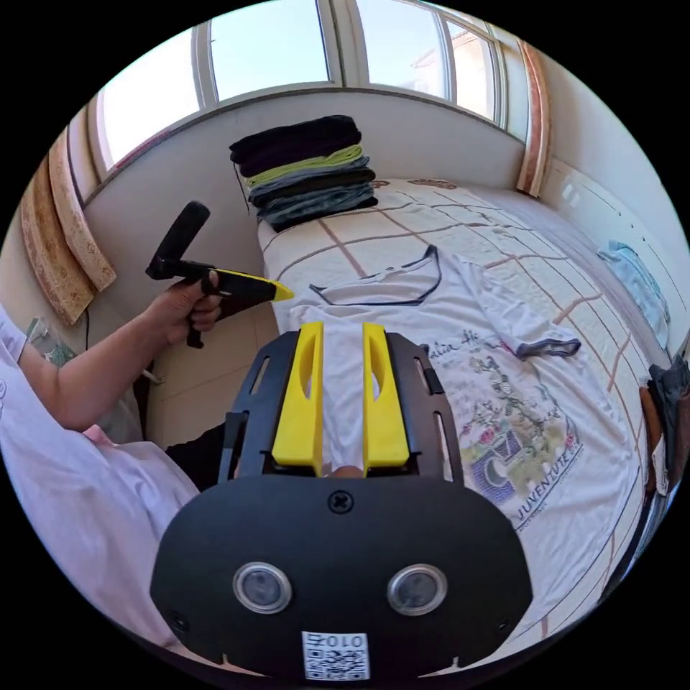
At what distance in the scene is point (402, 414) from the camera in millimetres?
72

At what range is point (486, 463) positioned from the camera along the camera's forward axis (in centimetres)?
17.6

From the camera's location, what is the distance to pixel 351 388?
25.4 centimetres

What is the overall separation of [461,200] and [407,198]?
29.3 centimetres

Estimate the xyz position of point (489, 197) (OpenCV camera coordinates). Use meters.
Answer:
(0.828, -0.888, 0.769)

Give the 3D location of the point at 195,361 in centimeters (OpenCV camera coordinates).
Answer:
(-98.3, 6.2, 109.7)

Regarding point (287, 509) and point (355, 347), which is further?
point (355, 347)

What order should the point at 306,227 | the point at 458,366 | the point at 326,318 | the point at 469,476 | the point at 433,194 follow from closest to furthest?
the point at 469,476 → the point at 458,366 → the point at 326,318 → the point at 306,227 → the point at 433,194

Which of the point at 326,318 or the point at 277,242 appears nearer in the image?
the point at 326,318

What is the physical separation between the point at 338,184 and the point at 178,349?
145.0cm

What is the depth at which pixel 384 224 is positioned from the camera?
49.8cm

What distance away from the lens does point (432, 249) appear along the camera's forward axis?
40.7cm

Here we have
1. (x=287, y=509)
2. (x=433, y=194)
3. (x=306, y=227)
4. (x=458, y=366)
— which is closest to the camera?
(x=287, y=509)

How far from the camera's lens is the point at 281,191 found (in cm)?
46.5

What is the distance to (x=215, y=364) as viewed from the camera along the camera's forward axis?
1071mm

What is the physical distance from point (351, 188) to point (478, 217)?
478 mm

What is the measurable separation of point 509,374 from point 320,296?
0.33m

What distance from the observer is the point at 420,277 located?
0.35 metres

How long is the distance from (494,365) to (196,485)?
0.52 metres

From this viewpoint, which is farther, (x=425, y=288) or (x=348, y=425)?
(x=425, y=288)

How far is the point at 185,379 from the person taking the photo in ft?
3.39

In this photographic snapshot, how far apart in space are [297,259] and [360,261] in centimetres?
15.1

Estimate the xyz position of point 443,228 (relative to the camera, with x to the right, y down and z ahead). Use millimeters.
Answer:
(284, -357, 481)
